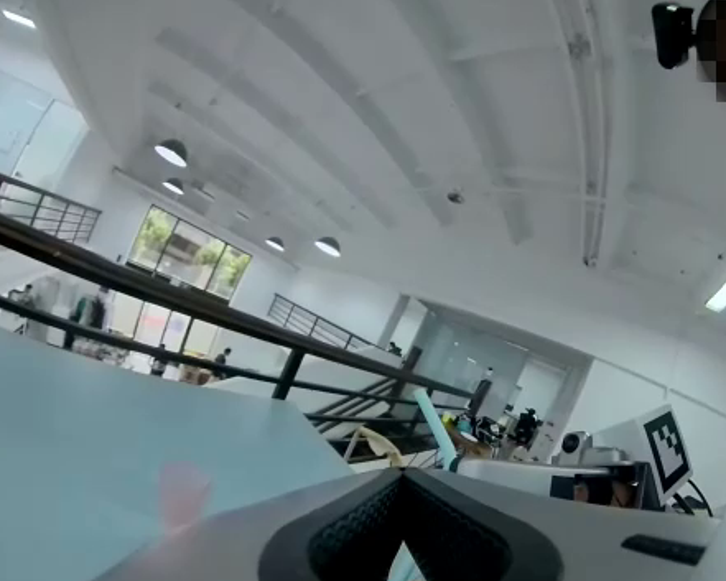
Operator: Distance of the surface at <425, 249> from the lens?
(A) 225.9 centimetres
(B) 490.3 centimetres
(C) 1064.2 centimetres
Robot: B
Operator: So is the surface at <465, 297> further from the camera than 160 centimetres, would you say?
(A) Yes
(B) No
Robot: A
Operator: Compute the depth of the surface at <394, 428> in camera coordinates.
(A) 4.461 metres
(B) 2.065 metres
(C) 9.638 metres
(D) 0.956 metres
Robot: B
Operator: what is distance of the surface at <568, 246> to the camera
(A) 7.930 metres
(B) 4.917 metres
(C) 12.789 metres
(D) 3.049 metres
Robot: D
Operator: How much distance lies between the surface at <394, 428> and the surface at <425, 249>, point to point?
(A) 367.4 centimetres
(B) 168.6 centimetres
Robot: A
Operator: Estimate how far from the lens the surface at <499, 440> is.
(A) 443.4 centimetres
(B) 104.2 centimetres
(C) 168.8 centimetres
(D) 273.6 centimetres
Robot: C
